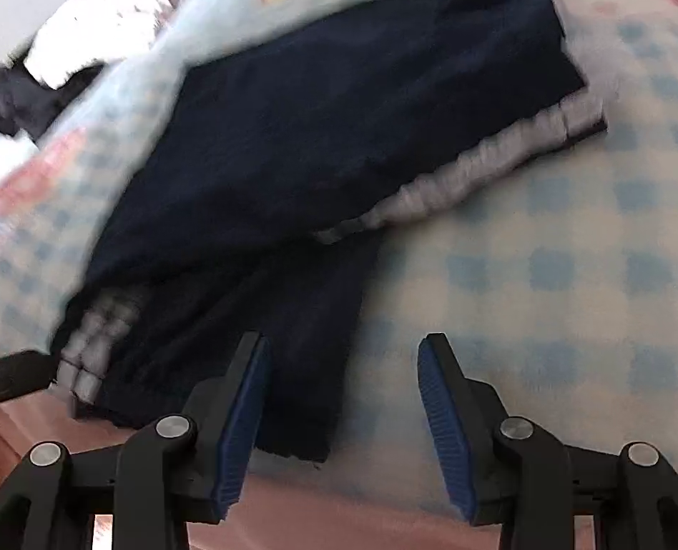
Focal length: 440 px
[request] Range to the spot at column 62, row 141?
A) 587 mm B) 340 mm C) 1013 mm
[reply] B
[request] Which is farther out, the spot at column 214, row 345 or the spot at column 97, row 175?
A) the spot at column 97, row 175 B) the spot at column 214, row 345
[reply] A
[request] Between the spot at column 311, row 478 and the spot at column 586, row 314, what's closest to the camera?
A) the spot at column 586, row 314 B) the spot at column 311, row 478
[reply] A
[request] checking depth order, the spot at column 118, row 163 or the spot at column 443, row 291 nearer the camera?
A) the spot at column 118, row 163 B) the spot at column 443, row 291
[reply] B
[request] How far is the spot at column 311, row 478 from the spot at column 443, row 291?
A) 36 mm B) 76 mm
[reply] B
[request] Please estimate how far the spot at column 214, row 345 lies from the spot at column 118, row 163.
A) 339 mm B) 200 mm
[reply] B
